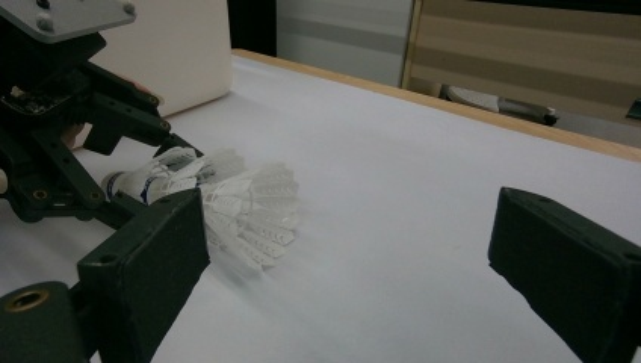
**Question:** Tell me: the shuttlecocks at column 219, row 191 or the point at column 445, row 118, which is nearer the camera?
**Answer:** I'd say the shuttlecocks at column 219, row 191.

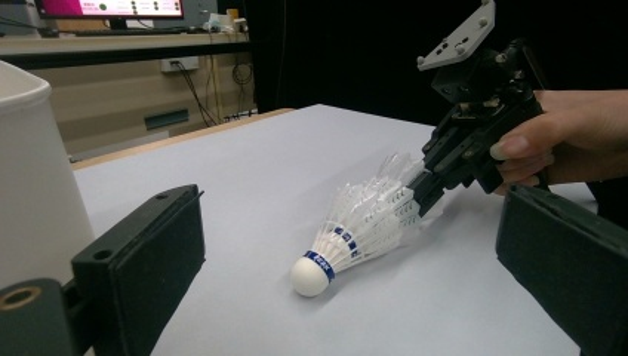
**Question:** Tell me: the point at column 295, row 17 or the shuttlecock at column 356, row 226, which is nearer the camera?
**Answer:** I'd say the shuttlecock at column 356, row 226.

